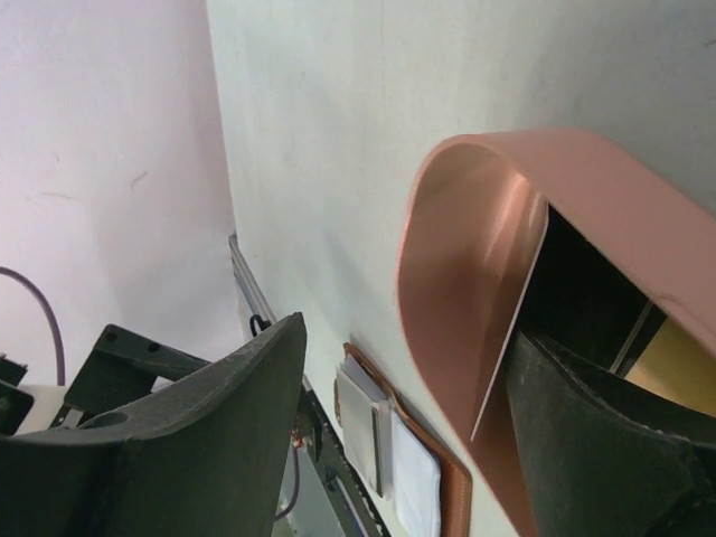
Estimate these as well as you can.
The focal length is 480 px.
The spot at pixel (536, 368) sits 4.1 in from the camera.
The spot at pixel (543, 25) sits 5.7 in from the camera.
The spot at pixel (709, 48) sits 4.0 in from the camera.
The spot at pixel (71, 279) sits 29.4 in from the camera.
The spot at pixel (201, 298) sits 33.8 in from the camera.
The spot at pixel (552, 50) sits 5.6 in from the camera.
